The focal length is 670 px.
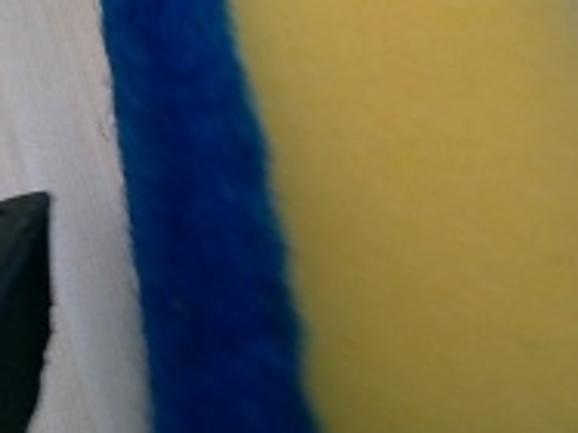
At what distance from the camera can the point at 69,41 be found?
0.170 metres

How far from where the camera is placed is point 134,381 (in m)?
0.143

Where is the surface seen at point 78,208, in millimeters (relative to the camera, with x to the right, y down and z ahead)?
(-50, -2, 155)

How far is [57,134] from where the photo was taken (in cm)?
16.0

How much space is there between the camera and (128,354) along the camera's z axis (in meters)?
0.145

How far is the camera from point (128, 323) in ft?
0.484

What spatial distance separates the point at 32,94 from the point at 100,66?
19 millimetres

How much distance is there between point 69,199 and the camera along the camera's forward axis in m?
0.155

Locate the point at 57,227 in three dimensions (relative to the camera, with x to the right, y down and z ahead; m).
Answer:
(-0.055, 0.003, 0.153)

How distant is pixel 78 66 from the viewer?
16.7 centimetres

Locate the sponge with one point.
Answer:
[425, 177]

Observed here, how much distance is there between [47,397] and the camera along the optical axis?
0.459ft
